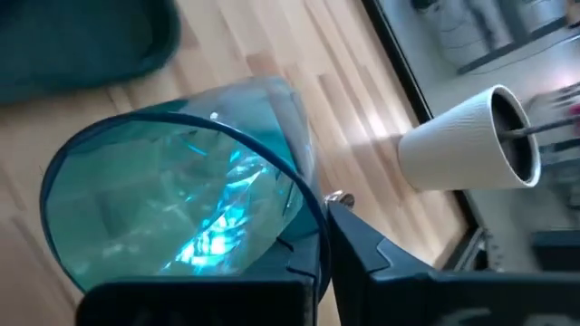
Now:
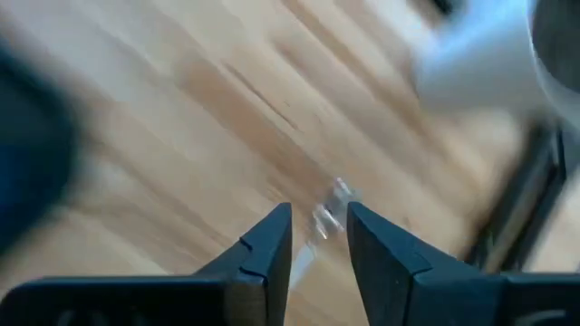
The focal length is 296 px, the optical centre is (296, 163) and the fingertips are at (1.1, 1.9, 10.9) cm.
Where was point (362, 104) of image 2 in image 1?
[371, 162]
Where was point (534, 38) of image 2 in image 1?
[495, 125]
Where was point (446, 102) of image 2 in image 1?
[421, 167]
